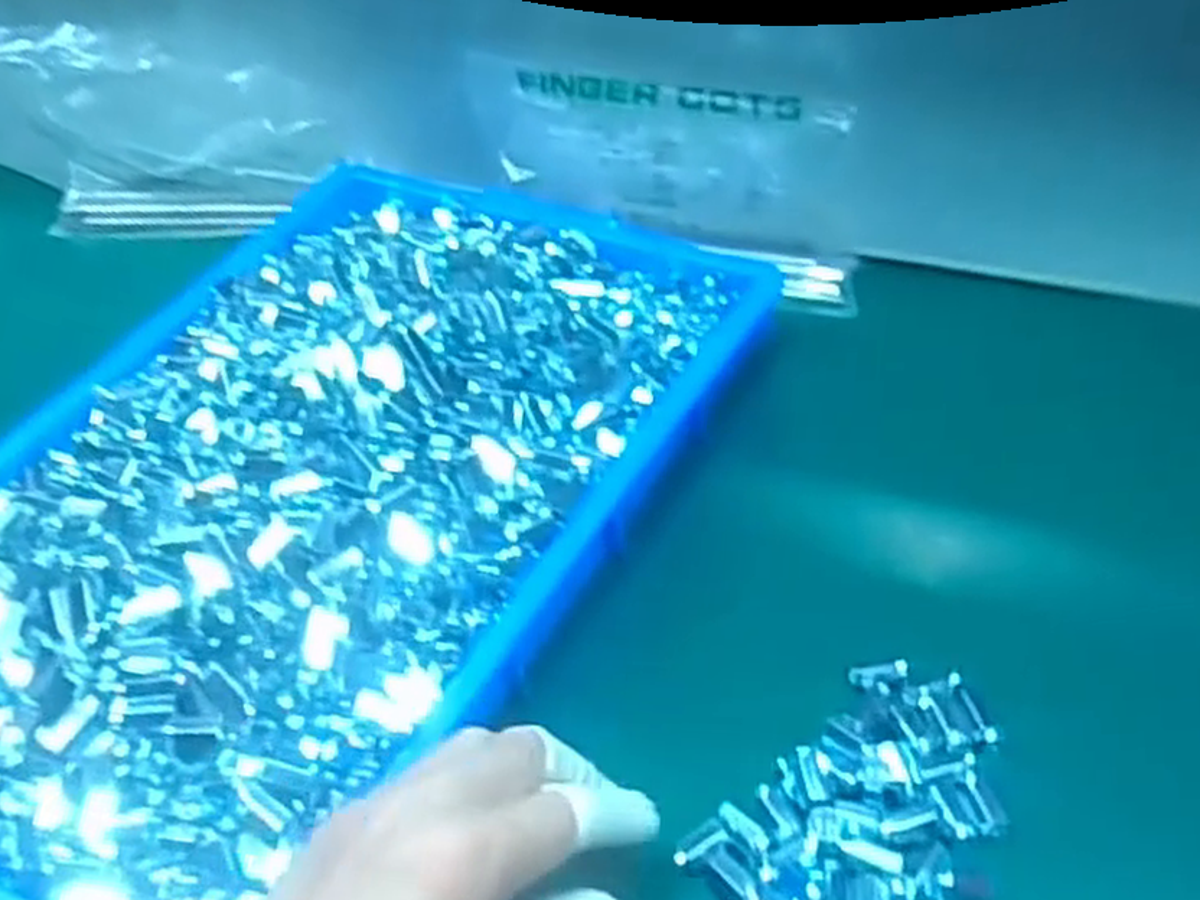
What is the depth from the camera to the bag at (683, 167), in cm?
62.8
